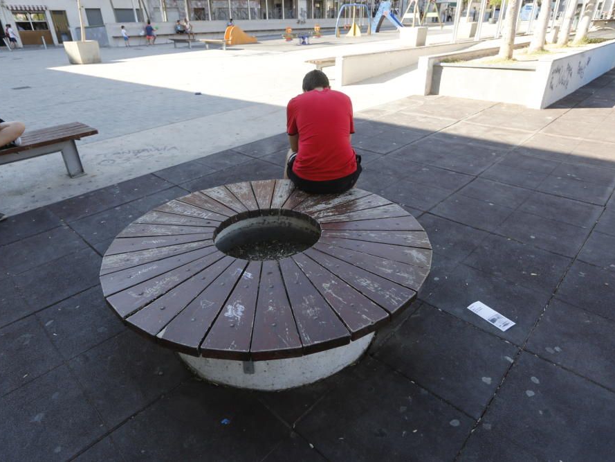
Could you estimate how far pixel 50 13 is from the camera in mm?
28377

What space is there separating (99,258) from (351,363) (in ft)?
8.01

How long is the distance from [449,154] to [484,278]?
3.09 metres

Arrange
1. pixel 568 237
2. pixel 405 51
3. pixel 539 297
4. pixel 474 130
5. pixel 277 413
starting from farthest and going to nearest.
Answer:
pixel 405 51
pixel 474 130
pixel 568 237
pixel 539 297
pixel 277 413

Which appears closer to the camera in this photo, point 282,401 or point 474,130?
point 282,401

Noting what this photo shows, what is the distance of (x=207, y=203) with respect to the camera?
9.22ft

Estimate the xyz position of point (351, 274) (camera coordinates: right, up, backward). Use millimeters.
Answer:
(228, -230, -2024)

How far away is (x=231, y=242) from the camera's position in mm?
2762

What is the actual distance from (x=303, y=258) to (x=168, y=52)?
24250mm

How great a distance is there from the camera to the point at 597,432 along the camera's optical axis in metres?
1.93

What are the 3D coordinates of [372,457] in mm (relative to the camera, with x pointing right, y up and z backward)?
(304, -1063, -1810)

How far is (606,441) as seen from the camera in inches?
74.3

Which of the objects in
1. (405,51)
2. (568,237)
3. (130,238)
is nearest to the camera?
(130,238)

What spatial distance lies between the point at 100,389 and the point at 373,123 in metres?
6.43

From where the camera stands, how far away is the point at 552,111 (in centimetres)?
786

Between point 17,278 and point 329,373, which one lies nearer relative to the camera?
point 329,373

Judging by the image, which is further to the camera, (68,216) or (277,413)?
(68,216)

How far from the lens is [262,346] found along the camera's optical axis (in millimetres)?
1589

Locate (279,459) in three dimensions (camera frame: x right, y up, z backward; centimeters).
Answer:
(-13, -108, -180)

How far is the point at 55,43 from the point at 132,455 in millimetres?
37285

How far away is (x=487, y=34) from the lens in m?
22.8

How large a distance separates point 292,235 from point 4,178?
15.2 feet

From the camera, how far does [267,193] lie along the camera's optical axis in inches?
117
